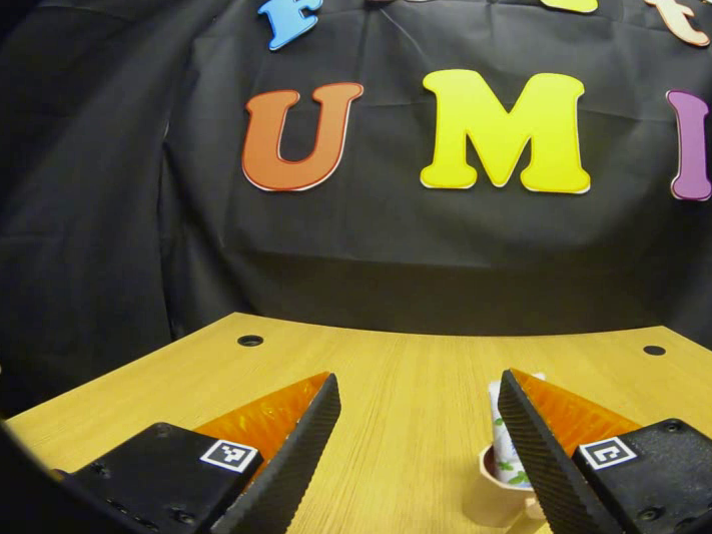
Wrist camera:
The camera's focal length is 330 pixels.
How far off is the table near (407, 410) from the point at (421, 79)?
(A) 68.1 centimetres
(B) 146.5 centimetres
(A)
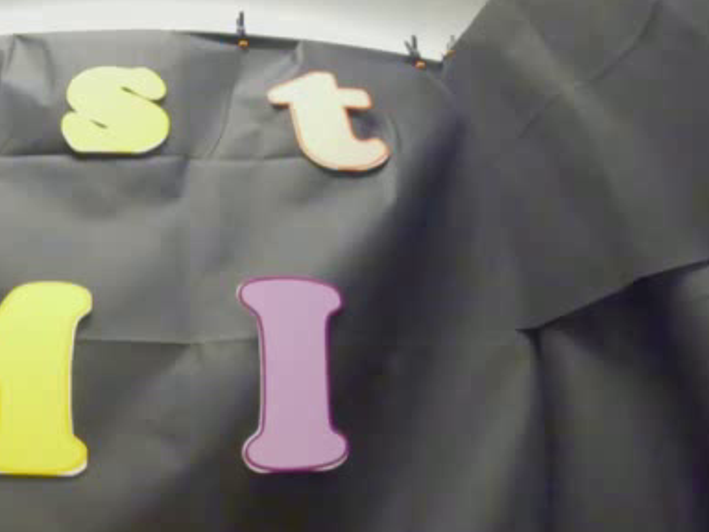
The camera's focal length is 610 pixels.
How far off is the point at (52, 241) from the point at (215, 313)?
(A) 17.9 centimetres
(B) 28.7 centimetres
(B)
